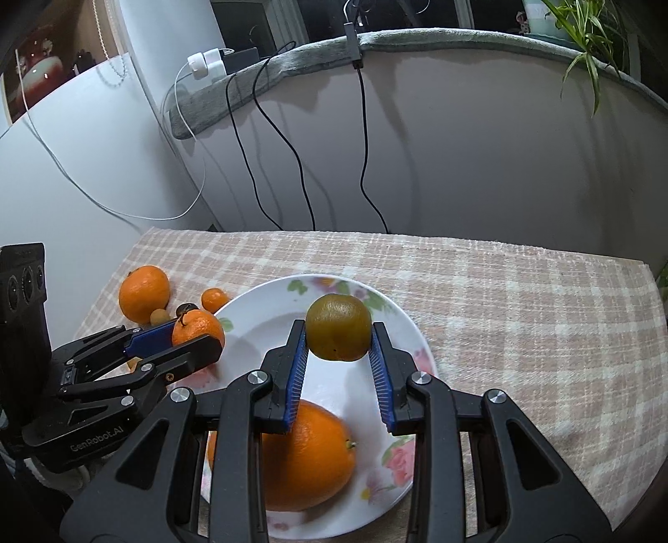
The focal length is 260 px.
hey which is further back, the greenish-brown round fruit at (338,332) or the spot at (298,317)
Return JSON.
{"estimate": "spot at (298,317)"}
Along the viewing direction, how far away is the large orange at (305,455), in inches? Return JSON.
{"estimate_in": 3.3}
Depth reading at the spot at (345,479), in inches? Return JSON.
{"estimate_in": 3.4}
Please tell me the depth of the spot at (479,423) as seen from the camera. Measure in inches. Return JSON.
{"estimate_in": 2.4}
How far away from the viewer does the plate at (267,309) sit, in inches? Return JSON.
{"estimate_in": 7.5}
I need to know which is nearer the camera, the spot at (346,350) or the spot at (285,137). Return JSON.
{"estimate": "spot at (346,350)"}
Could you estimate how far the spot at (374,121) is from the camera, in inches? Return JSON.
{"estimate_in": 12.8}
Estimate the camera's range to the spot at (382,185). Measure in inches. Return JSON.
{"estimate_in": 15.9}
